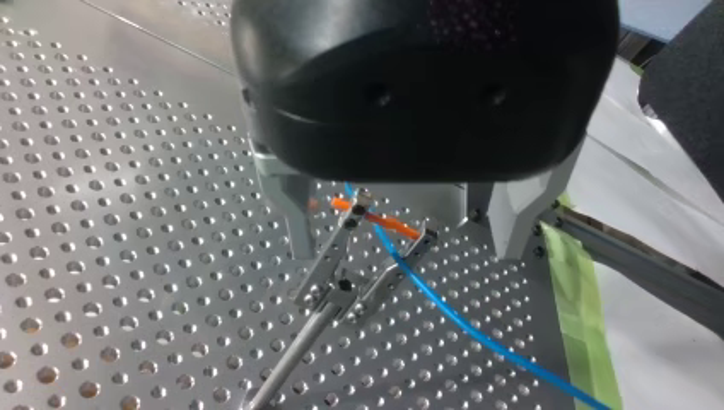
Query: Checking: how far is the surface at (591, 262) from my camera right now? No need to be exact. Write numbers in words.
Result: Fifty-one centimetres.
Query: Next, the distance between the fork clip located at (342, 282) and the surface at (62, 23). No need to be exact. Write numbers in words.
Result: Thirty-six centimetres.
Query: Which lies at a shorter distance from the camera: the surface at (118, 93) or the fork clip located at (342, 282)?
Result: The fork clip located at (342, 282).
Query: depth of the surface at (202, 46)
No need to be exact. Write numbers in words.
Result: Forty-seven centimetres.
Query: How far does the camera sit from the surface at (130, 45)? No need to be exact. Write numbers in words.
Result: Forty-three centimetres.
Query: the surface at (386, 352) vs the surface at (62, 23), which is further away
Result: The surface at (62, 23).
Query: does the surface at (180, 263) exceed 20 centimetres in distance from the camera
True or false?
Result: True.
Query: Work out how far the surface at (118, 93) is from the surface at (180, 263). No need to be exact. Write numbers in words.
Result: Sixteen centimetres.
